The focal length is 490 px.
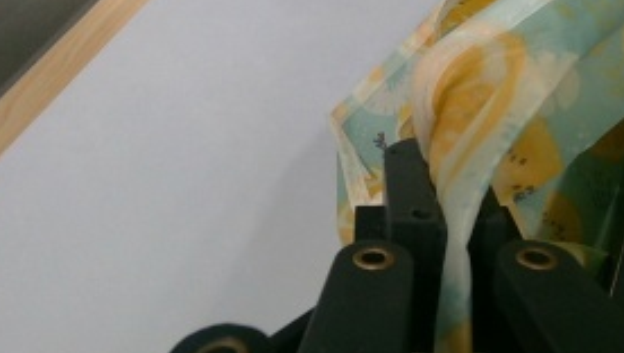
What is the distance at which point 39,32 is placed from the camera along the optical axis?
4.873ft

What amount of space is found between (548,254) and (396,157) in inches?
1.73

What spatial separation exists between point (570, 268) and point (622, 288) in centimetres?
9.7

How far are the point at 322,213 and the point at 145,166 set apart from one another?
0.117 m

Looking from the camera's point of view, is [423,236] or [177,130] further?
[177,130]

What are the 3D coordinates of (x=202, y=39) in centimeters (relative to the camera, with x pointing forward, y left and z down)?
(33.7, 7.2, -9.2)

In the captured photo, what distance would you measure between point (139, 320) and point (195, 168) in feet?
0.274

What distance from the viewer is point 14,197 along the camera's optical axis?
32.3 centimetres

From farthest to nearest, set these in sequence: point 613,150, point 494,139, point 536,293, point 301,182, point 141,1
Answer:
point 141,1, point 301,182, point 613,150, point 494,139, point 536,293

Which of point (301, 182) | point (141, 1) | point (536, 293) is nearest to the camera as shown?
point (536, 293)

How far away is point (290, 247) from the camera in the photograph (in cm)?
24.6

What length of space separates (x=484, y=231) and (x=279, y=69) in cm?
24.0

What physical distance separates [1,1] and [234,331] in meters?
1.911

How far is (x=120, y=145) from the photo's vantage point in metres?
0.315

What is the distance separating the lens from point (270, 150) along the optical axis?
0.906 feet

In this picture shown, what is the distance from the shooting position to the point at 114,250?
0.280 meters

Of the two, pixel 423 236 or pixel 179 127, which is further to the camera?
pixel 179 127

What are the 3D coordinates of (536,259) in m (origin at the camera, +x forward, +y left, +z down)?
(0.071, -0.034, 0.012)

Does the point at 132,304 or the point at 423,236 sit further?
the point at 132,304

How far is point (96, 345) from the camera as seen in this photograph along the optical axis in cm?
25.7

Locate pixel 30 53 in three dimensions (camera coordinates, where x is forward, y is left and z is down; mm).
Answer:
(1451, 773, -345)

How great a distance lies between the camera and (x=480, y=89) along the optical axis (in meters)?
0.097

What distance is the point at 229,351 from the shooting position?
2.42 inches
